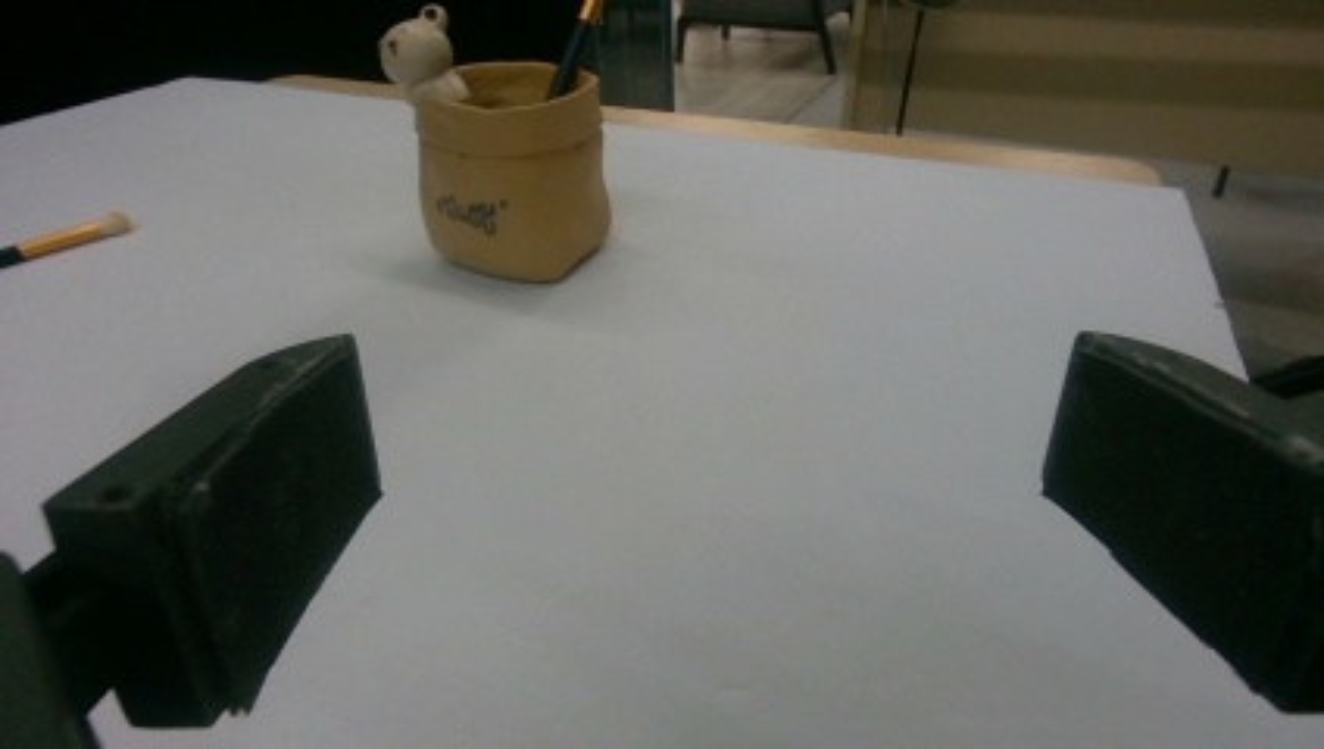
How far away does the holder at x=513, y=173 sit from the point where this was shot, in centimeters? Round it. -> About 27 cm
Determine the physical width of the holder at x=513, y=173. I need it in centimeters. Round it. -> About 8 cm
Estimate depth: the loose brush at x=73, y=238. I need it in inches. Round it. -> About 14 in
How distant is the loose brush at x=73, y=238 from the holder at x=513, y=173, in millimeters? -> About 258 mm
